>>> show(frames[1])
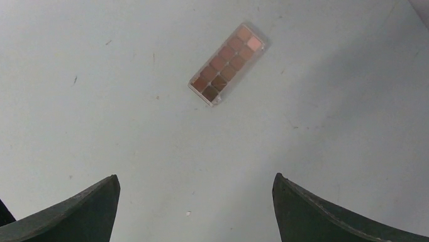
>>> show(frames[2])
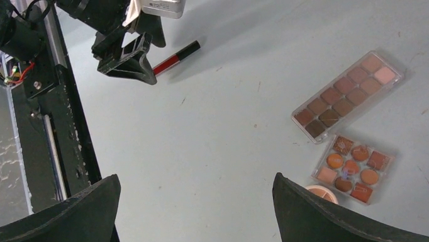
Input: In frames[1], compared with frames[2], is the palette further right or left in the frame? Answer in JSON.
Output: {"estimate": "left"}
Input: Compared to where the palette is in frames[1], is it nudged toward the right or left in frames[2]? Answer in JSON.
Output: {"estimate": "right"}
